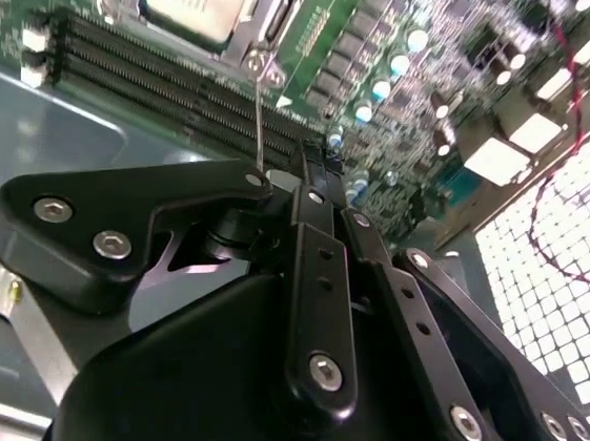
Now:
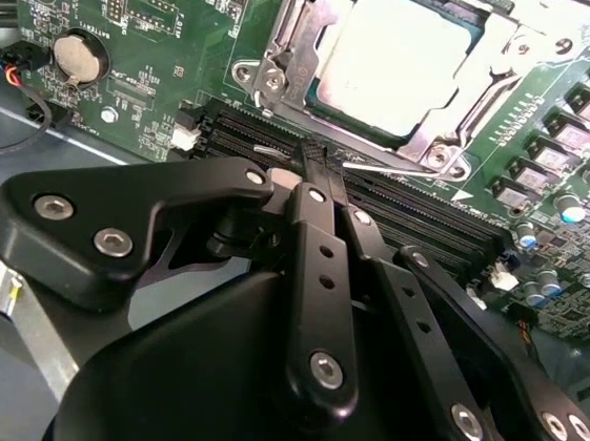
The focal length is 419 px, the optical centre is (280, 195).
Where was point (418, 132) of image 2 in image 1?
[233, 39]
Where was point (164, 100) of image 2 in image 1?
[19, 6]
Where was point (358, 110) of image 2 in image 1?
[182, 17]
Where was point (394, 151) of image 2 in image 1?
[219, 57]
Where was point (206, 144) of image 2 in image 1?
[57, 47]
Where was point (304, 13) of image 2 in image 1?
out of view
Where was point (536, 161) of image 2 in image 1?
[328, 66]
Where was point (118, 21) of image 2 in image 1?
out of view
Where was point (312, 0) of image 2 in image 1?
out of view
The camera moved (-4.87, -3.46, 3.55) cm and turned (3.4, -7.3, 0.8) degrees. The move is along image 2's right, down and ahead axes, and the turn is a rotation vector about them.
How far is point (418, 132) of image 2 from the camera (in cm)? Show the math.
Same point in image 1: (233, 39)
Lens distortion: small
Without the rotation = (233, 39) rotated by (-3.4, 7.3, -0.8) degrees = (285, 68)
Disparity in x = 285 − 418 = -133 px
Pixels from centre = 285 − 280 = 5 px
Depth = (focal length × move right − pixels from centre × move ahead) / disparity = (419 × (-4.87) − 5 × 3.55) / (-133) = (-2040.53 − 17.75) / (-133) = -2058.28 / (-133) = 15.5 cm
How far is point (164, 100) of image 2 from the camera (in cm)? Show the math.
Same point in image 1: (19, 6)
Lens distortion: small
Without the rotation = (19, 6) rotated by (-3.4, 7.3, -0.8) degrees = (91, 49)
Disparity in x = 91 − 164 = -73 px
Pixels from centre = 91 − 280 = -189 px
Depth = (focal length × move right − pixels from centre × move ahead) / disparity = (419 × (-4.87) − (-189) × 3.55) / (-73) = (-2040.53 − (-670.95)) / (-73) = -1369.58 / (-73) = 18.8 cm
